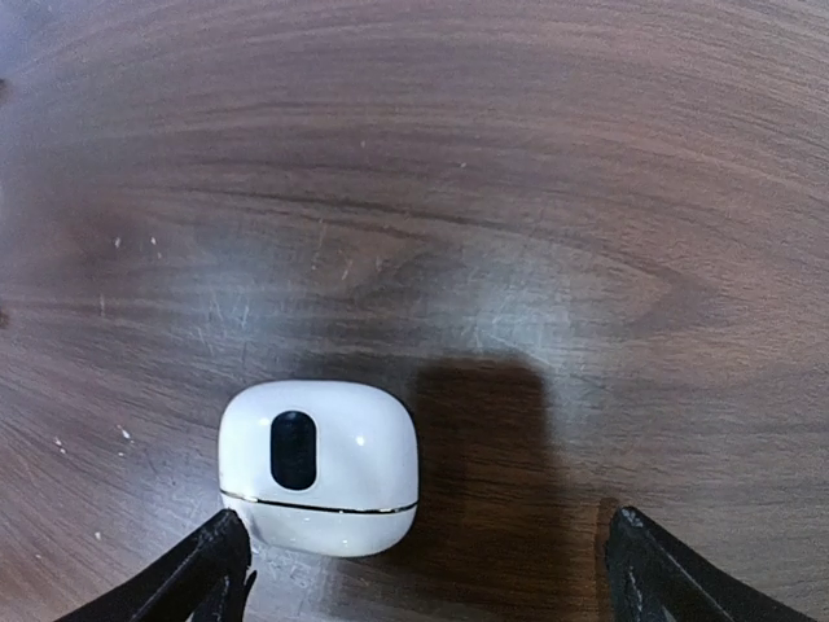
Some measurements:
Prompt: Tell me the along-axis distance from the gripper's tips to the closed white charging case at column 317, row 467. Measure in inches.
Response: 0.3 in

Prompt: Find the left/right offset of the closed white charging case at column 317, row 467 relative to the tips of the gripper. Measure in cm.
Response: 2.5 cm left

